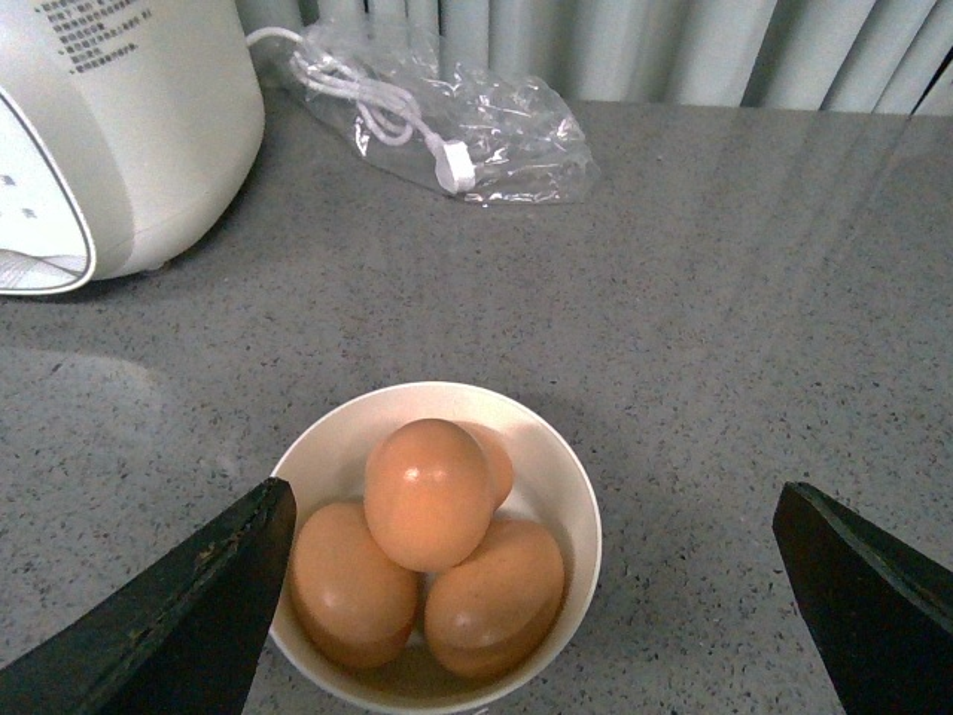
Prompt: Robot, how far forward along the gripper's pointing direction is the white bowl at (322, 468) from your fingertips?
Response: Approx. 3.9 inches.

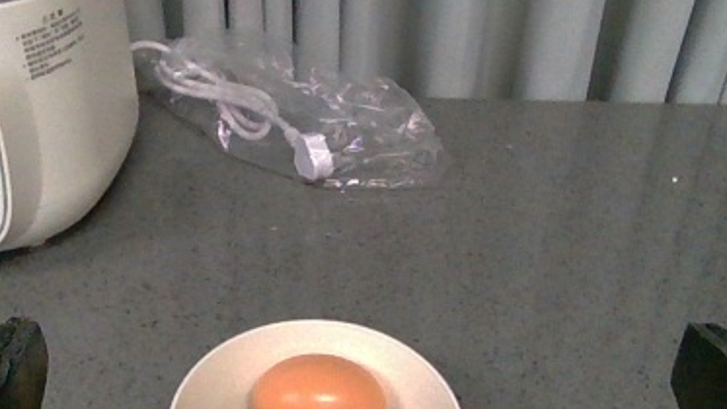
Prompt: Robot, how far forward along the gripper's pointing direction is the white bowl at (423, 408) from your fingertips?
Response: Approx. 6.3 inches.

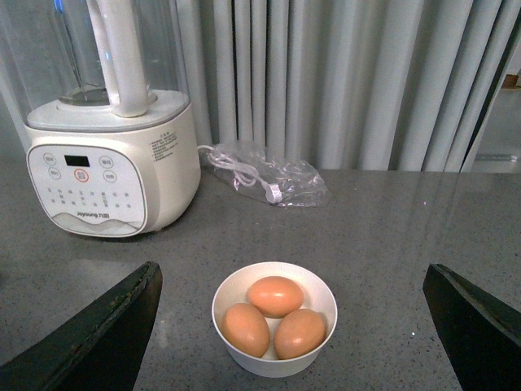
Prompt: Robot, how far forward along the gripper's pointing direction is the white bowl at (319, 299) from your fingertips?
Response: Approx. 6.3 inches.

